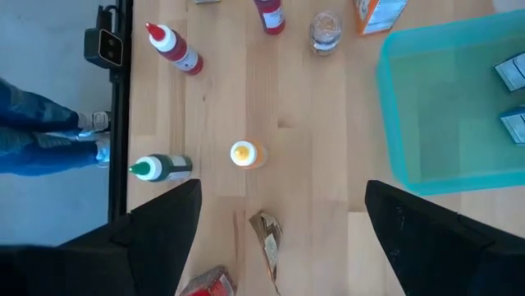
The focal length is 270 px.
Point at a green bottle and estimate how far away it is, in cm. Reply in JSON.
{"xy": [157, 168], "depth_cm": 30.9}
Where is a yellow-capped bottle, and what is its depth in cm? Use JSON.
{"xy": [248, 154], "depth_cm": 28.5}
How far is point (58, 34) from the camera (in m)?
1.439
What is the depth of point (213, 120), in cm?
39.6
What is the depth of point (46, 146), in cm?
97.5
